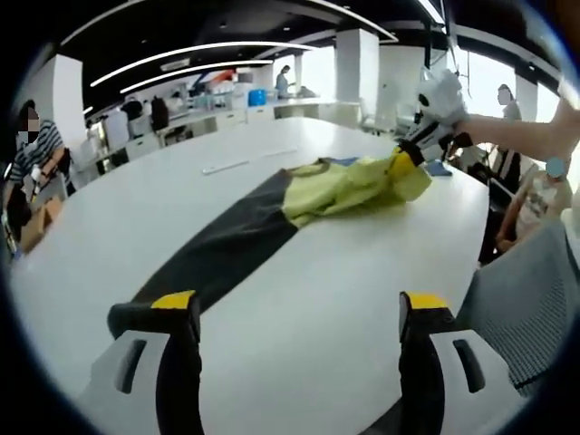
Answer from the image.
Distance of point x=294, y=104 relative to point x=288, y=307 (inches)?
115.1

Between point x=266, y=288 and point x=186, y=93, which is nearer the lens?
point x=266, y=288

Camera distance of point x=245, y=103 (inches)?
83.5

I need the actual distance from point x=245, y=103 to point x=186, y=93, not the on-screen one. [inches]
159.0

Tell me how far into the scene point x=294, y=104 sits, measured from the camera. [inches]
100.3

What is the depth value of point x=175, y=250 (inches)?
9.8

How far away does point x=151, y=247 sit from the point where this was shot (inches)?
9.8

